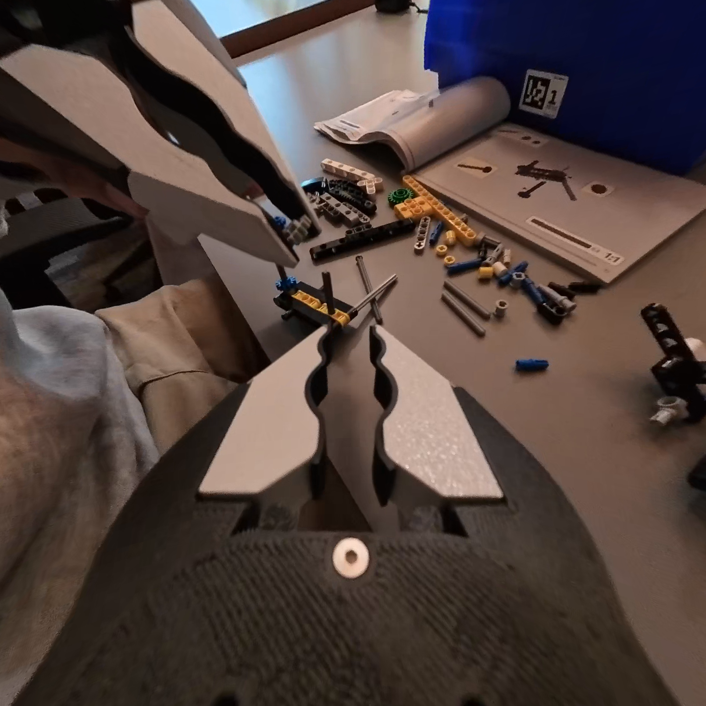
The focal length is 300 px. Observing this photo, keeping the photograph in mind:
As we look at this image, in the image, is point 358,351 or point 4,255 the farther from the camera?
point 4,255

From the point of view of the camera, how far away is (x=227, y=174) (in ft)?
0.49

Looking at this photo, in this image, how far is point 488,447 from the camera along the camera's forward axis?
74 mm

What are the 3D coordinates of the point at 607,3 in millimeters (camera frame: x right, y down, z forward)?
(173, -238, 201)

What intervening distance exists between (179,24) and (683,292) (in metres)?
0.28

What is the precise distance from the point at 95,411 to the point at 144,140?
14.3cm

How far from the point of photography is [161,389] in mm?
226

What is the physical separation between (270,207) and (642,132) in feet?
0.98

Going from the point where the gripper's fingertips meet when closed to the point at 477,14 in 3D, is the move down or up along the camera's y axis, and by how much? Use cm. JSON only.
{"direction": "up", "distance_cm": 29.3}

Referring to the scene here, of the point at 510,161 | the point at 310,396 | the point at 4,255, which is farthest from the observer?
the point at 4,255

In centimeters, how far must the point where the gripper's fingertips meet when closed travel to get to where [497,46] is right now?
32.2

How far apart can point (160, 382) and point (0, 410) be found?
10.9 cm

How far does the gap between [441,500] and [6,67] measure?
0.556 feet

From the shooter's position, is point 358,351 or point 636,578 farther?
point 358,351

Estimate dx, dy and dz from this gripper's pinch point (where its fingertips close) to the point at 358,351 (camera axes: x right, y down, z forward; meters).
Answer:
(0.003, 0.014, 0.034)

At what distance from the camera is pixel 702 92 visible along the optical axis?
0.19 m

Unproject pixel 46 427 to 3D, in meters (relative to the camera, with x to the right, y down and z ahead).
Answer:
(-0.137, 0.033, 0.132)

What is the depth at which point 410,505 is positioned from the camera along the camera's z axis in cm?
7.2

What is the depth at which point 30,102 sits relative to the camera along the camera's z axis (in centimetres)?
8.9

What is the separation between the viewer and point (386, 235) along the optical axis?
0.24 metres

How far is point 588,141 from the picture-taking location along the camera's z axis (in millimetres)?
260

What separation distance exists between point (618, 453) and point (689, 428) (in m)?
0.04

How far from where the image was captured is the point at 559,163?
9.89 inches

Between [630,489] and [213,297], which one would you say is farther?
[213,297]

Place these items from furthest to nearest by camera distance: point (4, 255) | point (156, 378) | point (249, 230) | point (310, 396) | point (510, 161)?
point (4, 255) → point (510, 161) → point (156, 378) → point (249, 230) → point (310, 396)

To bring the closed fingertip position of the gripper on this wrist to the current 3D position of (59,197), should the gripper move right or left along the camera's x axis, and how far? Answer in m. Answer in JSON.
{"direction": "left", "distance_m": 0.823}

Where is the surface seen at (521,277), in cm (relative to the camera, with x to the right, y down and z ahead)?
(10.7, -4.8, 18.8)
